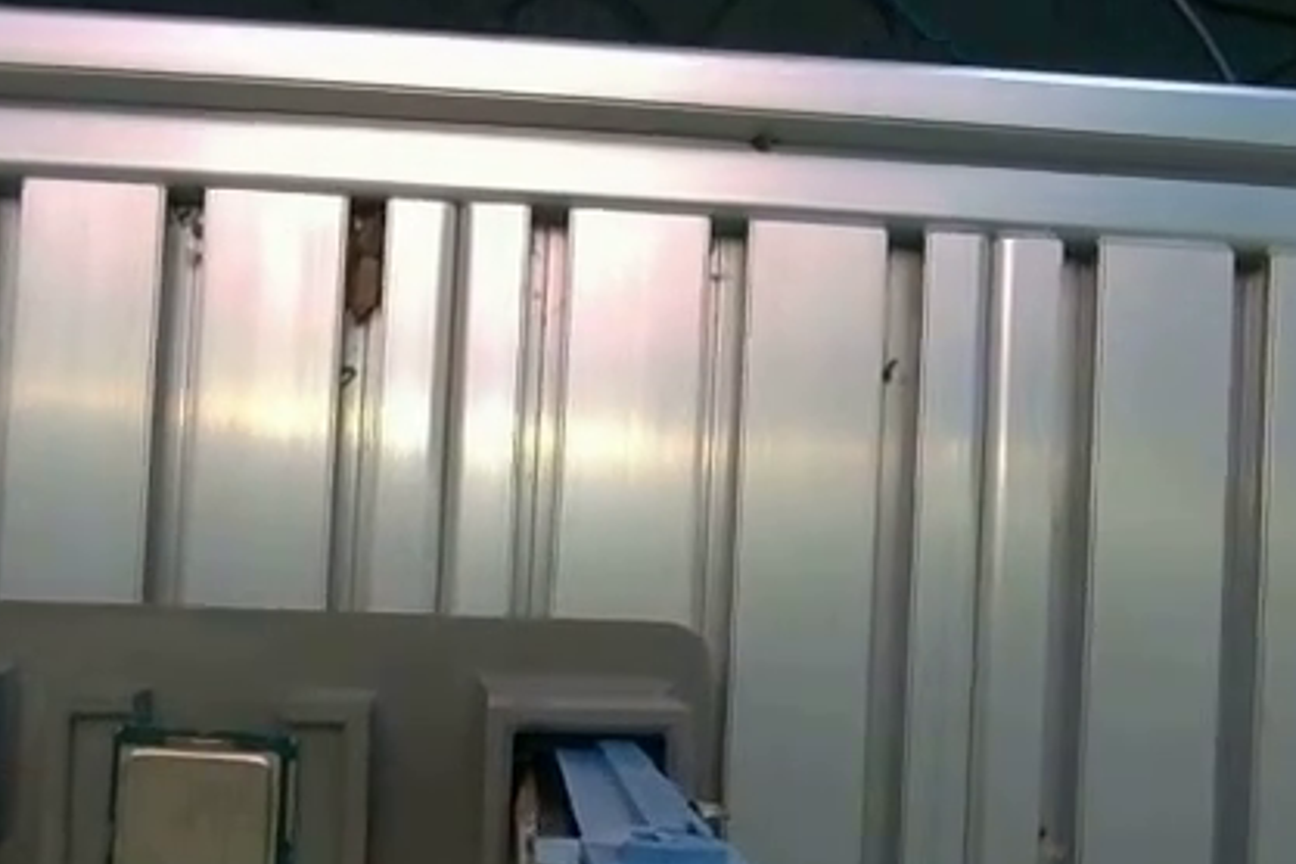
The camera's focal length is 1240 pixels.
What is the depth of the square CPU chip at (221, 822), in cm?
24.9
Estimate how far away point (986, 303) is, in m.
0.277
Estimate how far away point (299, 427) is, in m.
0.269
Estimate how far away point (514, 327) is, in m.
0.272
